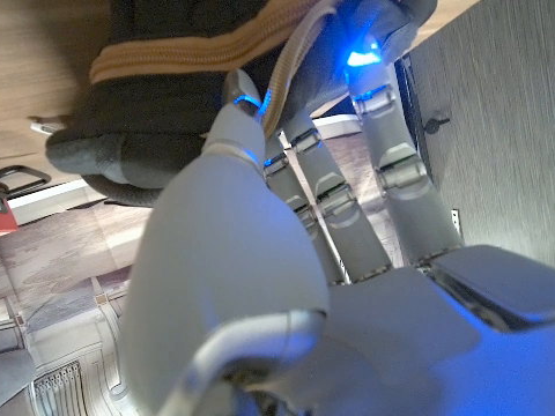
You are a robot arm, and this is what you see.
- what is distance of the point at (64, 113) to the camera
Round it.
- About 11 inches
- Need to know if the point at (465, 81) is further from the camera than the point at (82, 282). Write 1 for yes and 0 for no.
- 1
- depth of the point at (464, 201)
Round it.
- About 69 inches
